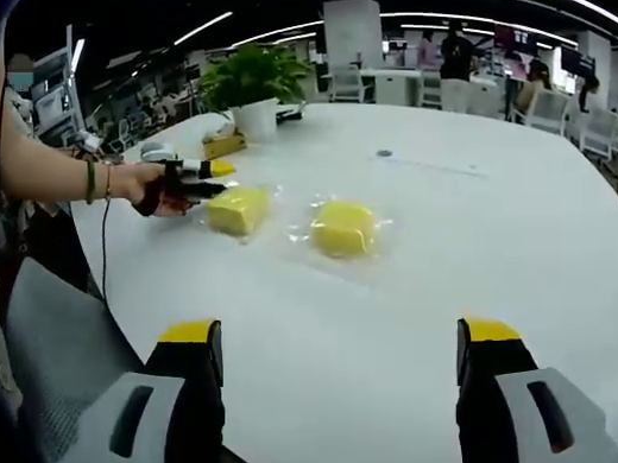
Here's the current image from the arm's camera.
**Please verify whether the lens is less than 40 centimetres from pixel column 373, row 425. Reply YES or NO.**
YES

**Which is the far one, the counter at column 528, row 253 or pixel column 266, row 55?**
pixel column 266, row 55

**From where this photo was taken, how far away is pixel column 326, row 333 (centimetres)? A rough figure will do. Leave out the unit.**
24

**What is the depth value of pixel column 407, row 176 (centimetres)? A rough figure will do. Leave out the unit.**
46

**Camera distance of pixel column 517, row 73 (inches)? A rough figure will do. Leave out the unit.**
71

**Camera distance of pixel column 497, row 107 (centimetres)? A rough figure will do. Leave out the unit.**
213

